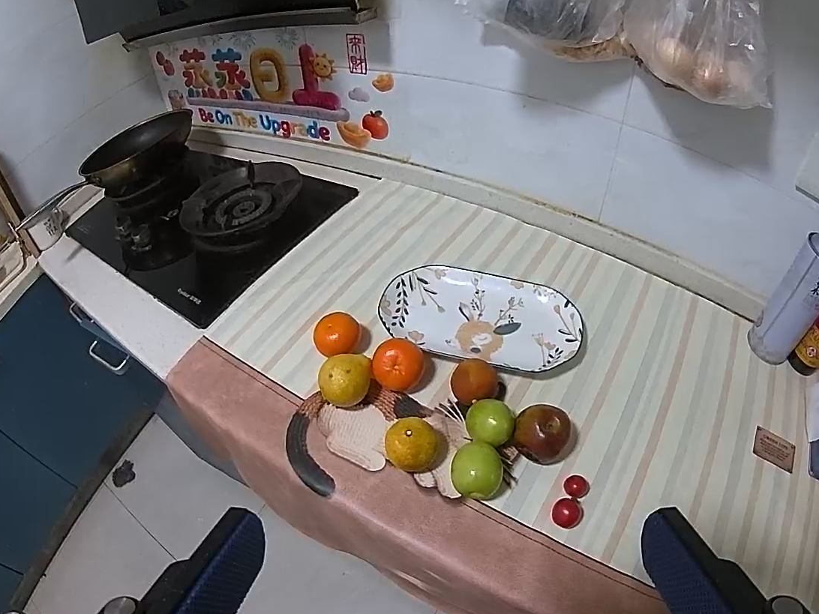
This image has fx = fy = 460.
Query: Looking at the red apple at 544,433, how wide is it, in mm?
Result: The breadth of the red apple at 544,433 is about 69 mm.
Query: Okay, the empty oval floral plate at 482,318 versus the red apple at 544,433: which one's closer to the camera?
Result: In the depth comparison of the empty oval floral plate at 482,318 and the red apple at 544,433, the closer one is the red apple.
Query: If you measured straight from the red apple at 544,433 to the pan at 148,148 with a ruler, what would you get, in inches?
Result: As the crow flies, the red apple at 544,433 to the pan at 148,148 is 37.9 in.
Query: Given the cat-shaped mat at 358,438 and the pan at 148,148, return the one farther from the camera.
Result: Comparing the pan at 148,148 and the cat-shaped mat at 358,438, the more distant object is the pan.
